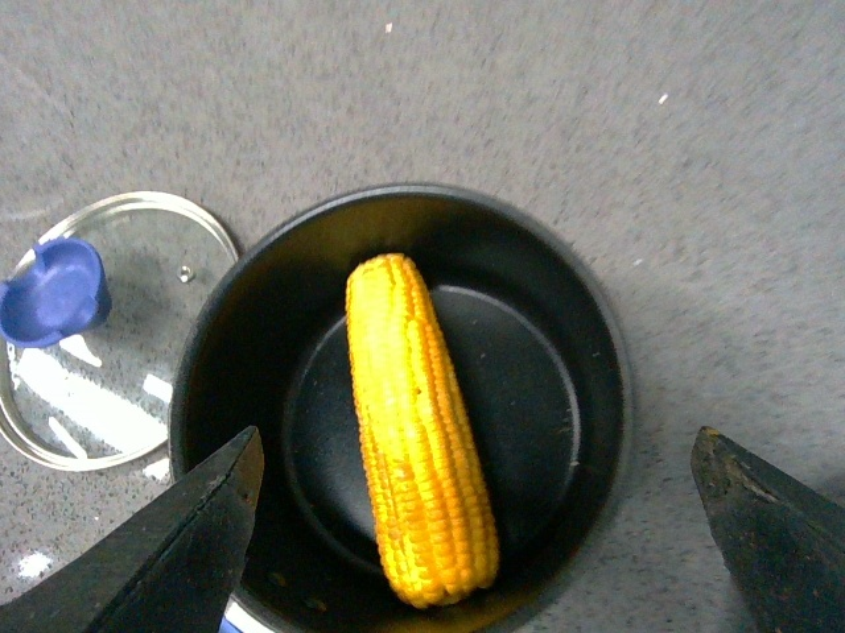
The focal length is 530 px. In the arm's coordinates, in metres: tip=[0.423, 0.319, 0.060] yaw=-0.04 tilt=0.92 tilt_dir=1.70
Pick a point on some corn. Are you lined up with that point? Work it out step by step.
Corn: at (436, 528)
Where the gripper would land, going straight down: (507, 494)
Error right in the picture: about -0.026 m
Error up in the picture: about -0.015 m
Picture right, in the arm's axes = (cos(yaw), sin(yaw)) = (cos(-0.04), sin(-0.04)) = (0.999, -0.040)
Picture up, in the arm's axes = (-sin(yaw), cos(yaw)) = (0.040, 0.999)
Move = error right * picture right + error up * picture up = -0.026 * (0.999, -0.040) + (-0.015) * (0.040, 0.999) = (-0.027, -0.014) m
Target = tip + move = (0.423, 0.319) + (-0.027, -0.014) = (0.396, 0.305) m
Distance to move = sqrt((-0.027)^2 + (-0.014)^2) = 0.030 m
Lined up (within 0.02 m)? 0.030 >= 0.02, so no
